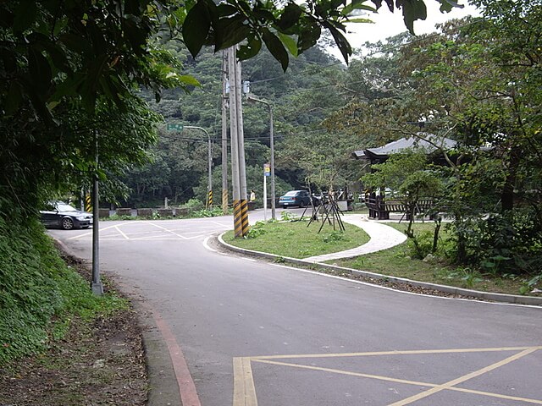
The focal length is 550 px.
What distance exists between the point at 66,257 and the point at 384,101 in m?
10.2

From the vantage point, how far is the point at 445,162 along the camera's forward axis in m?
26.4

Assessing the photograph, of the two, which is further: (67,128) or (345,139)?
(345,139)

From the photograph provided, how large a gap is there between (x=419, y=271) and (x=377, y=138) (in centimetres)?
488

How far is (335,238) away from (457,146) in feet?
21.5

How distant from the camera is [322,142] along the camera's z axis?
42.1 m

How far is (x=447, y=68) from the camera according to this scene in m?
12.5

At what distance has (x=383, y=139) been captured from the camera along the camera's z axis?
1581cm

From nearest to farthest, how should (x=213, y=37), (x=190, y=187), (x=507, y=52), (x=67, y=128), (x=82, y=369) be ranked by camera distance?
1. (x=213, y=37)
2. (x=82, y=369)
3. (x=67, y=128)
4. (x=507, y=52)
5. (x=190, y=187)

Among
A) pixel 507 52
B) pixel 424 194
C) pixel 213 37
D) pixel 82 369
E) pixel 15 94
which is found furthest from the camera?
pixel 424 194

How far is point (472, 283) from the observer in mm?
11391

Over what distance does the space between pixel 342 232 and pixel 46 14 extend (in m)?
18.0

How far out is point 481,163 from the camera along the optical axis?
41.0 feet

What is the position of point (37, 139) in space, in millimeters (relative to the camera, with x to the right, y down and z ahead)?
(-3229, -873, 7574)

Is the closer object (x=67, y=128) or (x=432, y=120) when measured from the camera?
(x=67, y=128)

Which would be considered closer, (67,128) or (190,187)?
(67,128)

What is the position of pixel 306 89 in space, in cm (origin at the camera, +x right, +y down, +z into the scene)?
(290, -917, 4406)

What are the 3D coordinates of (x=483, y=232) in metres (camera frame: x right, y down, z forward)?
(4.93, 0.68, 12.72)

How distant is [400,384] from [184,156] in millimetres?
45250

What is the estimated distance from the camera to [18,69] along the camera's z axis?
3201mm

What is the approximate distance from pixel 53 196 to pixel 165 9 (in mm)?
10078

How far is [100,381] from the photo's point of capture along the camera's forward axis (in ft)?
18.3

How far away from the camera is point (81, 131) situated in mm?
8719
